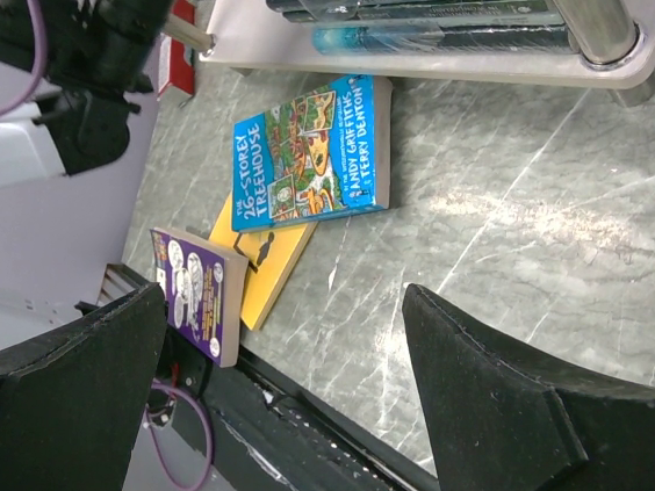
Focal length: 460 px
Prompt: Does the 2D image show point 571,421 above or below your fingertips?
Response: below

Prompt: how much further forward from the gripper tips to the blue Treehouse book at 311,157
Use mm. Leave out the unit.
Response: 270

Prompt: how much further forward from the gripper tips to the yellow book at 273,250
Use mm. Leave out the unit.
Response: 234

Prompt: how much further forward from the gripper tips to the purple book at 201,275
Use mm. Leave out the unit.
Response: 241

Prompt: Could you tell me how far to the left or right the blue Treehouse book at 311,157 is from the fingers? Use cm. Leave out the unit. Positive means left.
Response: -1.5

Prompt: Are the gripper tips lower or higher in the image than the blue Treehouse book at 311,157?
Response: lower

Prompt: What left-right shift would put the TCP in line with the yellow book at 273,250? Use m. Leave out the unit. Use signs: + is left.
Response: 0.025

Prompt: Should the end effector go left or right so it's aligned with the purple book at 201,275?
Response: left

